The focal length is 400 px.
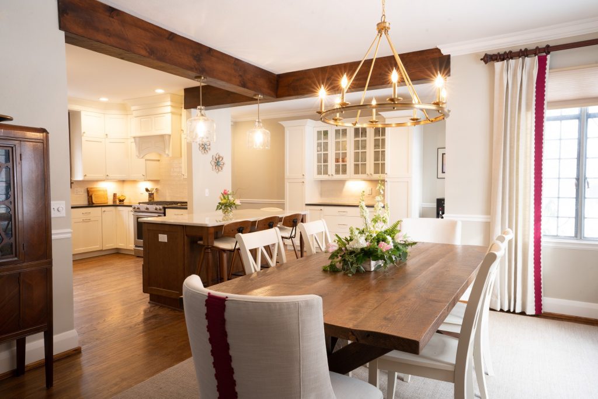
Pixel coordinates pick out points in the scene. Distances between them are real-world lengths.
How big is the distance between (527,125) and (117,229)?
6206 mm

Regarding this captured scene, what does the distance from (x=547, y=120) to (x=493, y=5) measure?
1459 mm

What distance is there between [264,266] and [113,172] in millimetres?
3472

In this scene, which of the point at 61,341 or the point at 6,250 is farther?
the point at 61,341

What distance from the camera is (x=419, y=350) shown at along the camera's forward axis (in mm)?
1212

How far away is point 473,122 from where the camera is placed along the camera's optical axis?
3955 millimetres

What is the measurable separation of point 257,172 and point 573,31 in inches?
219

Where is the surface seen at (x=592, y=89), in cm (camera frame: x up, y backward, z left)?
(97, -354, -258)

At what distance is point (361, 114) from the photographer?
270 inches

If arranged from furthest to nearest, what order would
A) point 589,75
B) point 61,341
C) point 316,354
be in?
point 589,75
point 61,341
point 316,354

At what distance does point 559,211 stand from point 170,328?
3.79m

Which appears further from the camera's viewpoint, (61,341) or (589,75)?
(589,75)

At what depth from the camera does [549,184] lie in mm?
3941

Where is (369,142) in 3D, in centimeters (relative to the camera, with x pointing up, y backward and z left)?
(96, -675, -119)

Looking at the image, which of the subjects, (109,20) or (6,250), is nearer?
(6,250)

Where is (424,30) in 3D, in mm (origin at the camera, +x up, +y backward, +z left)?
(1488, -3533, -1101)

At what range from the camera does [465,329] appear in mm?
1613

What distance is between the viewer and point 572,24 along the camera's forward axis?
3.41 m

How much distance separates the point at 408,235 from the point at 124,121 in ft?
17.9

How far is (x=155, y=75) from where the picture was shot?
4965 mm

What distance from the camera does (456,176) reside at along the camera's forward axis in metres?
4.05

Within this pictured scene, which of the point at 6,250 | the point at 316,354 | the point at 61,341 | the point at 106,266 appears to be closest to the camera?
the point at 316,354

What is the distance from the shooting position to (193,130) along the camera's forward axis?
4.09 meters
